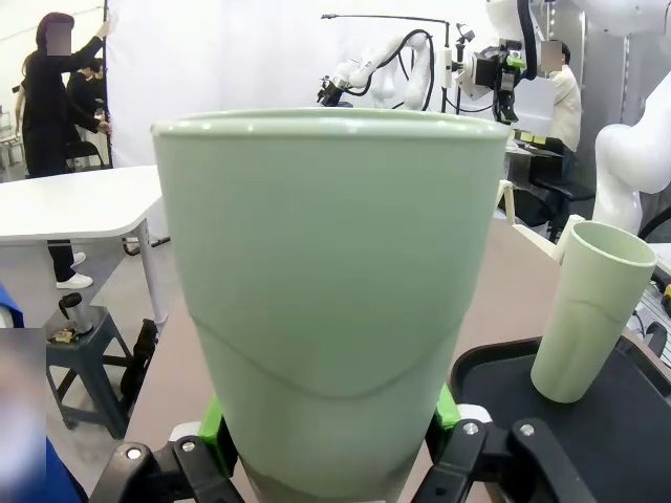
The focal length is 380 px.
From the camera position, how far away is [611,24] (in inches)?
19.69

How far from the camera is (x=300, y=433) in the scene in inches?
3.01

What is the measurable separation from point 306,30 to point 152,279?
2001 mm

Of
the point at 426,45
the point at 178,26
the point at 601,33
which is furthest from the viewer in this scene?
the point at 601,33

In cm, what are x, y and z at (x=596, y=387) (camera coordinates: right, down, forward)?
(27.2, 13.6, 31.1)

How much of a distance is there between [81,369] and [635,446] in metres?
1.336

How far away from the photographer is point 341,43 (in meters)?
2.280

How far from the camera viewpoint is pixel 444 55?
1.954ft

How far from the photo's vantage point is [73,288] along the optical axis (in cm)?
196.4

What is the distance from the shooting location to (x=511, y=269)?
0.539 meters

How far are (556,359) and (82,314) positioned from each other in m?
1.239

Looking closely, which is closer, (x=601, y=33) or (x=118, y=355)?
(x=118, y=355)

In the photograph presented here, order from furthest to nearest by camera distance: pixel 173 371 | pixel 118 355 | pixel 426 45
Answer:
pixel 426 45 → pixel 118 355 → pixel 173 371

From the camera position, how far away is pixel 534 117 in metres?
1.888

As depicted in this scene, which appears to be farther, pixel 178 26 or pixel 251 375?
pixel 178 26

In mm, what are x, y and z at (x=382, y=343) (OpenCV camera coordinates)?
(9, 15, 65)

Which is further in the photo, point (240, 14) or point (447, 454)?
point (240, 14)

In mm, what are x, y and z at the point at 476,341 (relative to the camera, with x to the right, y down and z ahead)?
(157, 93, 389)

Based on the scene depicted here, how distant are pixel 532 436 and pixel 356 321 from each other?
2.55 inches

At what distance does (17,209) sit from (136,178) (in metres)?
0.380

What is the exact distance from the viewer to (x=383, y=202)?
5.2 centimetres

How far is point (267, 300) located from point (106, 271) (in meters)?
2.549

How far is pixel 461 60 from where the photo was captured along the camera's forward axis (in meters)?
0.600
